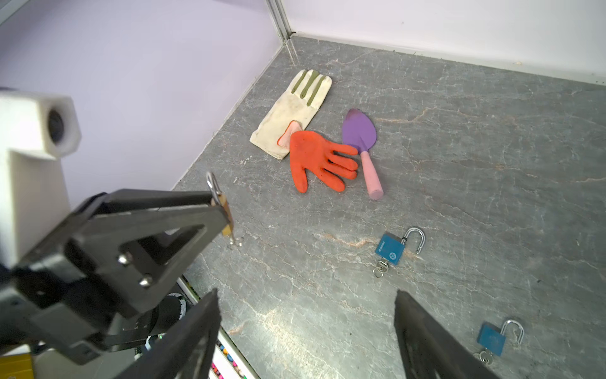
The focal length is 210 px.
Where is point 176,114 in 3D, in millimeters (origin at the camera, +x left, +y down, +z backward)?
(350, -172, -571)

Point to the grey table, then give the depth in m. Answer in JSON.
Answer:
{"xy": [492, 163], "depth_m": 0.371}

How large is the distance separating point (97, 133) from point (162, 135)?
0.124 metres

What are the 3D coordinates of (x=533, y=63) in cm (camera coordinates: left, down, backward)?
(-44.6, -21.8, -41.6)

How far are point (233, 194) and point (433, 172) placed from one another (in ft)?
1.434

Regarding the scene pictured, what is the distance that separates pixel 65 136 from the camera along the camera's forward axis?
0.128 metres

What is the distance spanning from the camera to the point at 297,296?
38.5 centimetres

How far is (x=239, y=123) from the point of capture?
619 millimetres

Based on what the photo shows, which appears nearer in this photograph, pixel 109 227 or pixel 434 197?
pixel 109 227

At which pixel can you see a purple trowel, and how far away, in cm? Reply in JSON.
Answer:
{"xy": [359, 130], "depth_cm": 47.0}

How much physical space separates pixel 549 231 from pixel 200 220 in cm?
46.3

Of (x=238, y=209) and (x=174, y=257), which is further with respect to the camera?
(x=238, y=209)

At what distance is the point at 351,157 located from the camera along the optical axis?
461mm

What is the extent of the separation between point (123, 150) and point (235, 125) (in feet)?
0.891

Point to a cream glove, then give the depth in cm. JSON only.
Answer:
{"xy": [295, 107], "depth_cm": 55.7}

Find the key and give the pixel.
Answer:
(234, 241)

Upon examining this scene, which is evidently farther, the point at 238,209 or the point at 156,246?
the point at 238,209

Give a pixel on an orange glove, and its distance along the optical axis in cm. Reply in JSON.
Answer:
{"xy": [316, 158], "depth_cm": 46.2}

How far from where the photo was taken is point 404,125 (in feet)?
1.483

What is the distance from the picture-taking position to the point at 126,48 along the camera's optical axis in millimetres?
451

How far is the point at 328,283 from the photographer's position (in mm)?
377

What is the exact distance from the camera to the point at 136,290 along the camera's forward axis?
141 mm
